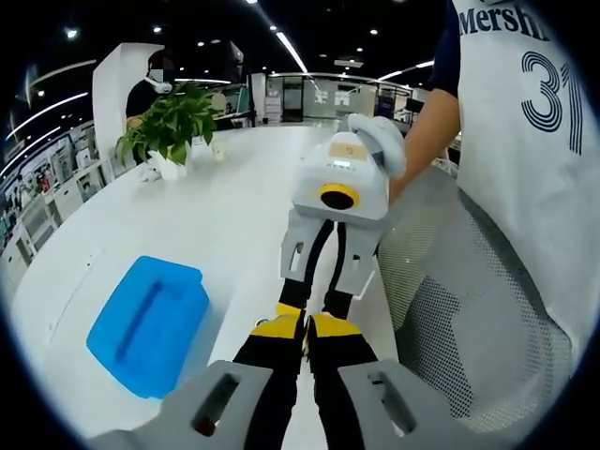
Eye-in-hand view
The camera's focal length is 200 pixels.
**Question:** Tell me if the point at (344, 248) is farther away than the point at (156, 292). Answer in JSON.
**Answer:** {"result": false}

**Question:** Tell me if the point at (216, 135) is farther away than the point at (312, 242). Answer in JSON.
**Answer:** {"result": true}

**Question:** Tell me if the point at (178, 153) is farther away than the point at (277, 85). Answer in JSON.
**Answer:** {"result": false}

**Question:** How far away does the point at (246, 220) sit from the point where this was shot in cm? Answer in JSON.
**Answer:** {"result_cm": 38.1}

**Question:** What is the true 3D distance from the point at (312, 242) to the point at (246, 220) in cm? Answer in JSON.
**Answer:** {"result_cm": 24.4}

